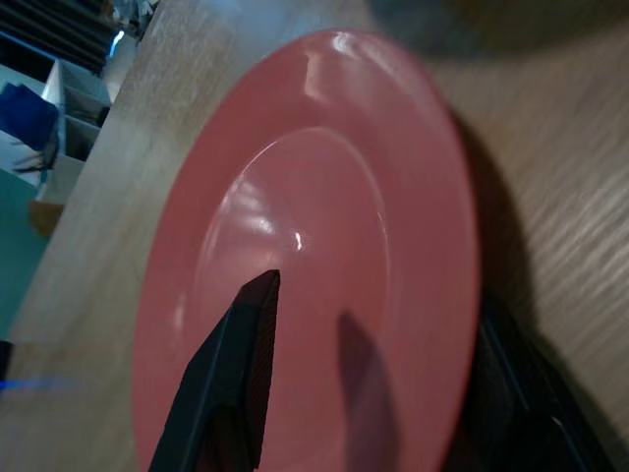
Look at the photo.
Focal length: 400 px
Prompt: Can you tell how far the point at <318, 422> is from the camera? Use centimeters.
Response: Estimated at 11.5 cm.

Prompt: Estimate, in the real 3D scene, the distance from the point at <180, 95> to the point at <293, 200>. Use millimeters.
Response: roughly 224 mm

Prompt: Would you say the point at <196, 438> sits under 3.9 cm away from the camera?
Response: No.

